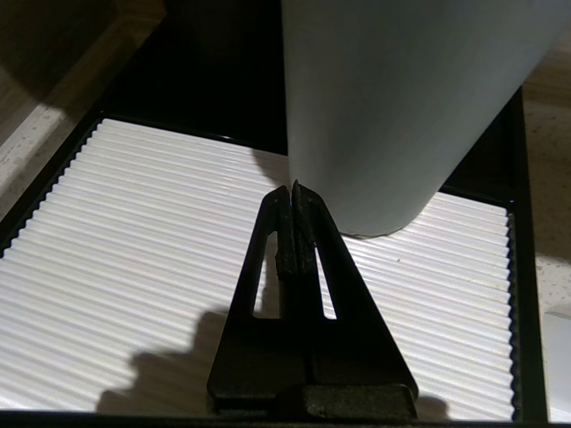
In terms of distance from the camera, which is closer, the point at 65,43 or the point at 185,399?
the point at 185,399

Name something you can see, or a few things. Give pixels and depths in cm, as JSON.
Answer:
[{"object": "grey cup", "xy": [389, 107], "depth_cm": 9.1}]

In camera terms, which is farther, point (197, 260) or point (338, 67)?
point (197, 260)

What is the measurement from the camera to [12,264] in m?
0.147

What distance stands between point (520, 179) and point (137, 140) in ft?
0.583

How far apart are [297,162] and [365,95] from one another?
41 millimetres

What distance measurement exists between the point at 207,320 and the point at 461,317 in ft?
0.300

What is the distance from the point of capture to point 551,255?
0.781ft

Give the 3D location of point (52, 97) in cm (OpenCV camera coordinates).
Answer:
(-14.9, -7.5, 23.6)

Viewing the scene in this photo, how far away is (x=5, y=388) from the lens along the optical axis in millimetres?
120

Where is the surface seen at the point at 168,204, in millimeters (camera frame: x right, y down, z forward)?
(-51, -4, 164)

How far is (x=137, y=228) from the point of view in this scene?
0.157 m

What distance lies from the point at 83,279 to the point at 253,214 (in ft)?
0.235

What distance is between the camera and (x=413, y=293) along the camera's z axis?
0.147m

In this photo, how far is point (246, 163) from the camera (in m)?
0.178

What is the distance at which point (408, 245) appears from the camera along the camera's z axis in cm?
15.8

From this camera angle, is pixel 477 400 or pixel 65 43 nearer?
pixel 477 400

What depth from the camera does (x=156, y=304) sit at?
0.457 ft
